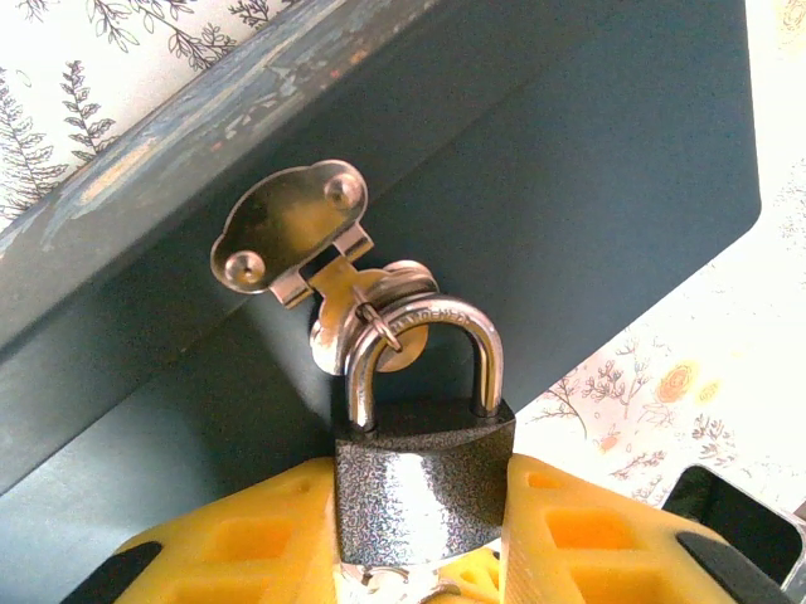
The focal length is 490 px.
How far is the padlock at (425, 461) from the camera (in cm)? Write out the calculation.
Actual span ≈ 4.8 cm
Edges: (425, 295), (425, 563)
Apparent span = 563 − 295 = 268 px
Depth = focal length × actual span / apparent span = 490 × 4.8 / 268 = 8.8 cm
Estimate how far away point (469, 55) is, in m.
0.074
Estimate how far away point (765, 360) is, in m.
0.370
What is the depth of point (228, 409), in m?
0.088
